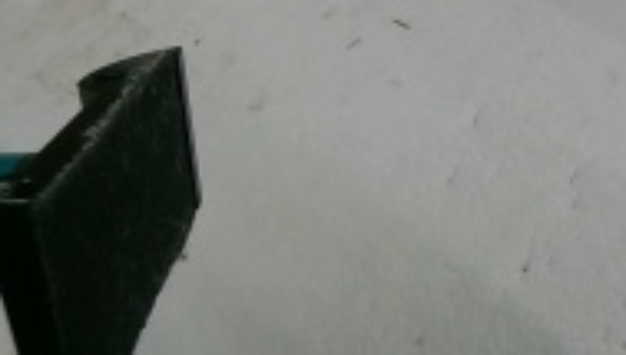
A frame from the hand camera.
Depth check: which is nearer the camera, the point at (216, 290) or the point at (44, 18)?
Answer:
I'd say the point at (216, 290).
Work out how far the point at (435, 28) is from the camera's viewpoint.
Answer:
About 19.5 cm.
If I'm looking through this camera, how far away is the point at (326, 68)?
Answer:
I'd estimate 19.1 cm.
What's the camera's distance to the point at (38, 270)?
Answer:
I'd say 7.4 cm.
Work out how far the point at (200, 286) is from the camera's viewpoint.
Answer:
I'd estimate 15.7 cm.
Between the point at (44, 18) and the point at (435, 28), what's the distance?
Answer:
Around 11.4 cm.
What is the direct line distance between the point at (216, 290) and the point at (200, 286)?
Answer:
I get 0.4 cm.
